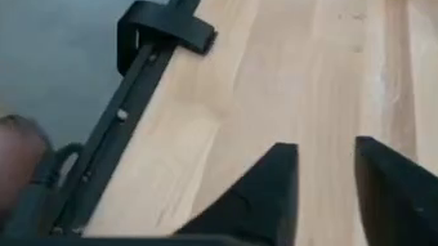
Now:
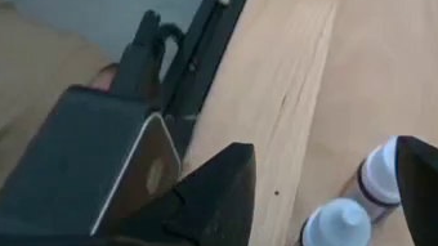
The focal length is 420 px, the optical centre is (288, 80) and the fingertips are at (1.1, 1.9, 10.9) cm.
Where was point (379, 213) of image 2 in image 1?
out of view
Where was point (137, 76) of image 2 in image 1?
[31, 212]
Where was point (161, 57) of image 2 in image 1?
[58, 178]
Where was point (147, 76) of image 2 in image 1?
[41, 207]
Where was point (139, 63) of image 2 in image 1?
[34, 200]
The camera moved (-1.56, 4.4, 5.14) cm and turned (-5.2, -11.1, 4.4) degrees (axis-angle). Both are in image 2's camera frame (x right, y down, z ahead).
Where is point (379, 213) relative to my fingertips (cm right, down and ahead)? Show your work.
In image 1: out of view, so can't triangulate
Estimated depth ≈ 14.1 cm
Right of the camera = (x - centre x) * depth / focal length = (379 - 288) * 14.1 / 420 = 3.1 cm
Down from the camera = (y - centre y) * depth / focal length = (213 - 80) * 14.1 / 420 = 4.5 cm
From the fingertips = (right, down, depth) - fingertips = (3.1, 4.5, 14.1) - (1.1, 1.9, 10.9) = (2.0, 2.6, 3.2) cm
If I closed now, would that point be between the fingertips? no
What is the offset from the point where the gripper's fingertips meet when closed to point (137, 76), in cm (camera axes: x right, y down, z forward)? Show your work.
In image 1: (31, 212)
Lens distortion: small
Without the rotation = (31, 212) rotated by (5.2, 11.1, -4.4) degrees = (145, 176)
Shift in y = 176 - 76 = 100 px
Pixels from centre = 176 - 80 = 96 px
Depth = (focal length * move down - pixels from centre * move ahead) / shift = (420 * 4.4 - 96 * 5.14) / 100 = (1848 - 493.44) / 100 = 1354.56 / 100 = 13.5 cm
Right of the camera = (x - centre x) * depth / focal length = (137 - 288) * 13.5 / 420 = -4.9 cm
Down from the camera = (y - centre y) * depth / focal length = (76 - 80) * 13.5 / 420 = -0.1 cm
From the fingertips = (right, down, depth) - fingertips = (-4.9, -0.1, 13.5) - (1.1, 1.9, 10.9) = (-6.0, -2.0, 2.6) cm
If I closed now, would that point be between the fingertips? no
